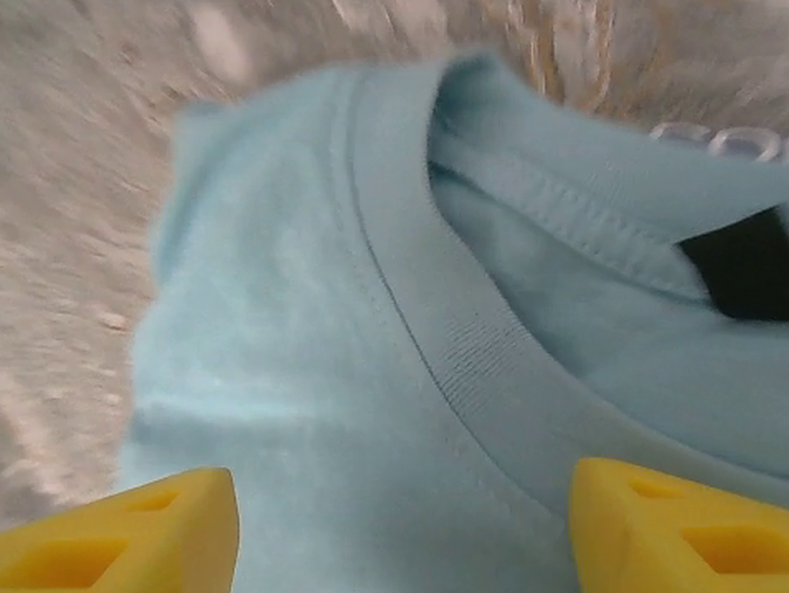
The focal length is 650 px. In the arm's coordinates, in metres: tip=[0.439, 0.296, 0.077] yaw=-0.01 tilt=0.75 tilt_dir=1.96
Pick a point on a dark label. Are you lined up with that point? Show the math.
Dark label: pixel (755, 268)
Spot straight below the gripper: (449, 477)
Error right in the image ≈ 0.055 m
Error up in the image ≈ 0.035 m
Image right, in the arm's axes = (cos(yaw), sin(yaw)) = (cos(-0.01), sin(-0.01)) = (1.000, -0.010)
Image up, in the arm's axes = (-sin(yaw), cos(yaw)) = (0.010, 1.000)
Move = error right × image right + error up × image up = 0.055 × (1.000, -0.010) + 0.035 × (0.010, 1.000) = (0.055, 0.034) m
Goal = tip + move = (0.439, 0.296) + (0.055, 0.034) = (0.494, 0.330) m
Distance to move = √(0.055² + 0.034²) = 0.065 m
Lined up (within 0.02 m)? 0.065 ≥ 0.02, so no
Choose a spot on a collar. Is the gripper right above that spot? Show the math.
Collar: pixel (459, 332)
Spot straight below the gripper: (449, 477)
Error right in the image ≈ 0.005 m
Error up in the image ≈ 0.025 m
Image right, in the arm's axes = (cos(yaw), sin(yaw)) = (cos(-0.01), sin(-0.01)) = (1.000, -0.010)
Image up, in the arm's axes = (-sin(yaw), cos(yaw)) = (0.010, 1.000)
Move = error right × image right + error up × image up = 0.005 × (1.000, -0.010) + 0.025 × (0.010, 1.000) = (0.005, 0.025) m
Goal = tip + move = (0.439, 0.296) + (0.005, 0.025) = (0.444, 0.321) m
Distance to move = √(0.005² + 0.025²) = 0.025 m
Lined up (within 0.02 m)? 0.025 ≥ 0.02, so no
